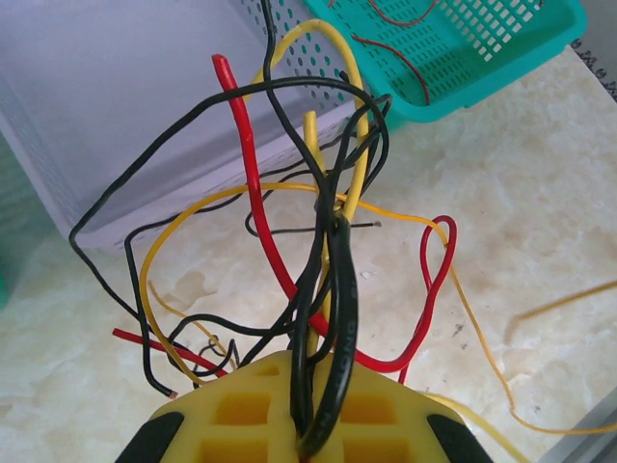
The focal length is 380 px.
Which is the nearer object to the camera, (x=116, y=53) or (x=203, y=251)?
(x=203, y=251)

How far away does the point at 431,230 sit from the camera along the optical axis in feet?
1.244

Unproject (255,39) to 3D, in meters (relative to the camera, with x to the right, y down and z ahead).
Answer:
(-0.049, -0.209, 0.404)

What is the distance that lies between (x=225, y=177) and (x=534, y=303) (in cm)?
32.7

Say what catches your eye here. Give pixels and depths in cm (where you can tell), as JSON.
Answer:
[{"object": "lilac basket", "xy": [106, 125], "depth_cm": 34.4}, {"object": "cables", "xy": [339, 280]}, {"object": "table", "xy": [540, 193], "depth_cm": 42.3}]

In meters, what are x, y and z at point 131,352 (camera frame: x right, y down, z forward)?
(-0.133, 0.092, 0.294)

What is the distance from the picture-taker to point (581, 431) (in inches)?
13.54

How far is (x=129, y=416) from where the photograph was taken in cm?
28.1

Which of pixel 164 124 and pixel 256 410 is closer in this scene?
pixel 256 410

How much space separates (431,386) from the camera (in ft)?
1.088

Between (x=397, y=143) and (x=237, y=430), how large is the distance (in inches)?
15.18

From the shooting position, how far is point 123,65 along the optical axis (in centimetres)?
36.6

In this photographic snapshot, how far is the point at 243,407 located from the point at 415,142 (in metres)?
0.387

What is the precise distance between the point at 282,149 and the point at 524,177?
0.303 metres

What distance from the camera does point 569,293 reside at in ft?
1.277

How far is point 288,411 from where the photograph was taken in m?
0.065

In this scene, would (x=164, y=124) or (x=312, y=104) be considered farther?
(x=312, y=104)

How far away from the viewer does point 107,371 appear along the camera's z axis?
287mm
